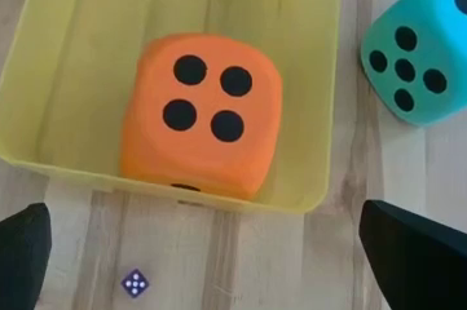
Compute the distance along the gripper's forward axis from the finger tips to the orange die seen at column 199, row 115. 11.5 cm
